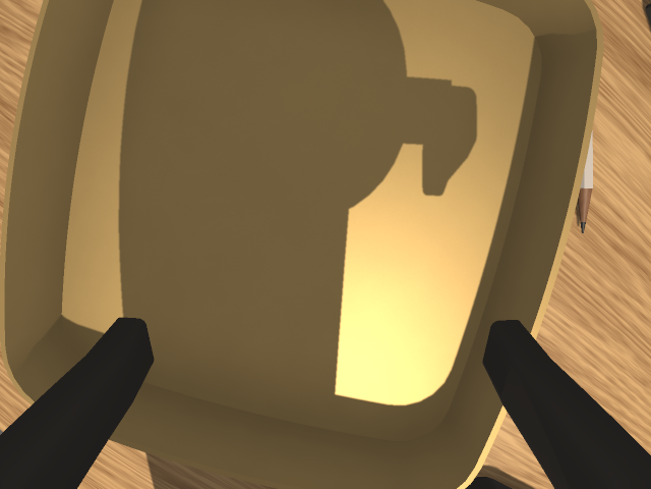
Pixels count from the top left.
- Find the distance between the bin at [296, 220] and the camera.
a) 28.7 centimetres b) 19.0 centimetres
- b
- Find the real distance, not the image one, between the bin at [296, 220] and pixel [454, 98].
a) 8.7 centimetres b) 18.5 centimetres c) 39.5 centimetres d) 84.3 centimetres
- a
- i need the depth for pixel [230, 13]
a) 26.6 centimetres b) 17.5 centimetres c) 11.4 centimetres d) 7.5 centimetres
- b
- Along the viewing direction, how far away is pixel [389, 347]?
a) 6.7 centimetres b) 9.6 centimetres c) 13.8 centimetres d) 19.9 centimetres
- d
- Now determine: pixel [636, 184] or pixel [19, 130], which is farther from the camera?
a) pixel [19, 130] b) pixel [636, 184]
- b
